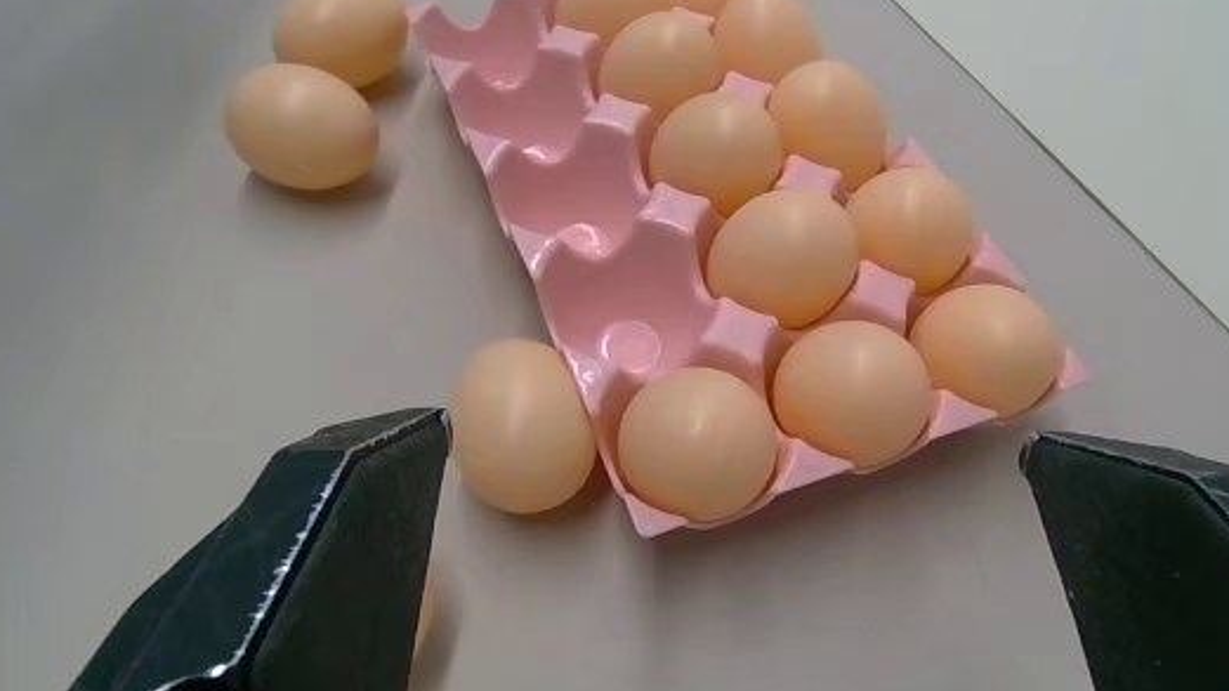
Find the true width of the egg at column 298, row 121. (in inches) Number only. 1.8
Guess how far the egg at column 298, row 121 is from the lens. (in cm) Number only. 29.1
